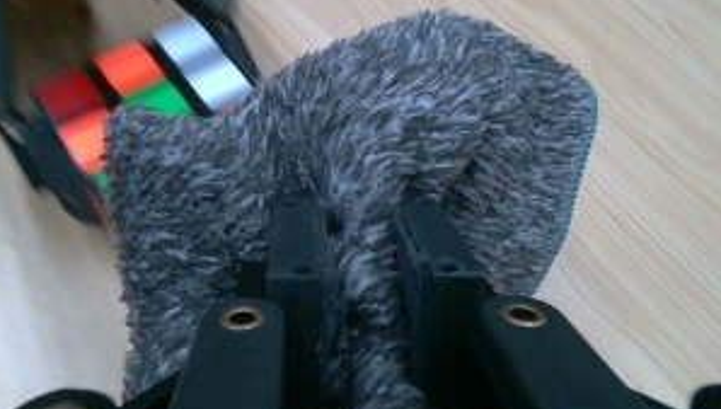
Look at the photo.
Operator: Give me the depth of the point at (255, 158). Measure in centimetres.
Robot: 10.0
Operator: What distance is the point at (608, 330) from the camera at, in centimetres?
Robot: 19.2
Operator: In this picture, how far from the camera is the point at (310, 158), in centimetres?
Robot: 10.2
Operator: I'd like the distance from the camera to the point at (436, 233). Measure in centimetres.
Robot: 8.9
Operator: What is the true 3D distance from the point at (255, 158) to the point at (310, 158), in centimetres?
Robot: 1.1
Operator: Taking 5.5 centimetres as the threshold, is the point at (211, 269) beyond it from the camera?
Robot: Yes.
